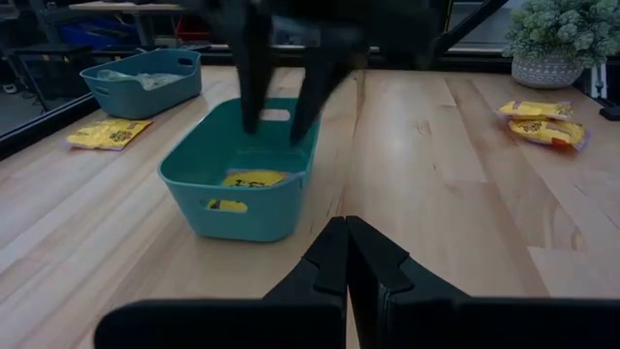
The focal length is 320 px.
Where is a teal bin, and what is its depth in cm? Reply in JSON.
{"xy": [128, 102], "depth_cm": 41.2}
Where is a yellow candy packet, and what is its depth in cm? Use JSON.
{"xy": [558, 134], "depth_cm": 32.9}
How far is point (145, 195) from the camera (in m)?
0.293
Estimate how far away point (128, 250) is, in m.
0.236
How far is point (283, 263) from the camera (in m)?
0.224
